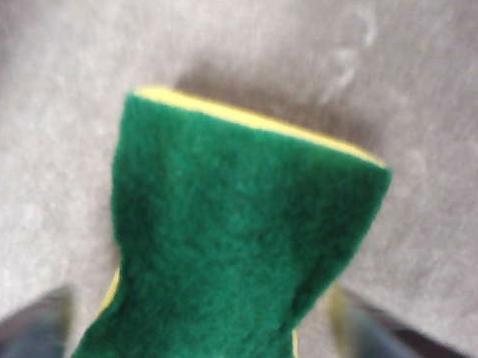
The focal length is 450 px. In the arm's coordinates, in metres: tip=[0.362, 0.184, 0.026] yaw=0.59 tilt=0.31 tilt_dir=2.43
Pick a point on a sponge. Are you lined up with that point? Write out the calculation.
Sponge: at (224, 269)
Where the gripper would land: (201, 294)
Error right in the picture ≈ 0.007 m
Error up in the picture ≈ 0.012 m
Picture right, in the arm's axes = (cos(yaw), sin(yaw)) = (cos(0.59), sin(0.59)) = (0.831, 0.556)
Picture up, in the arm's axes = (-sin(yaw), cos(yaw)) = (-0.556, 0.831)
Move = error right × picture right + error up × picture up = 0.007 × (0.831, 0.556) + 0.012 × (-0.556, 0.831) = (-0.001, 0.014) m
New position = tip + move = (0.362, 0.184) + (-0.001, 0.014) = (0.361, 0.198) m
Length of the move = √((-0.001)² + 0.014²) = 0.014 m
Lined up (within 0.02 m)? 0.014 < 0.02, so yes
